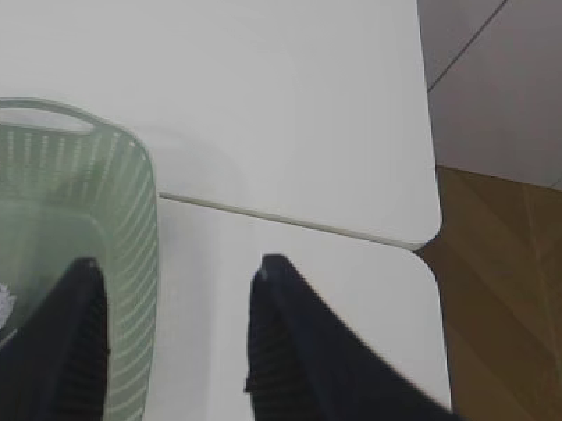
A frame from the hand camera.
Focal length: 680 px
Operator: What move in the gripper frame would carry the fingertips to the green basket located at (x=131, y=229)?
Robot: Left 1.0 inches, down 6.5 inches and forward 10.8 inches.
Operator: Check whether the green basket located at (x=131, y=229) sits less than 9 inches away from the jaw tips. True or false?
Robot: False.
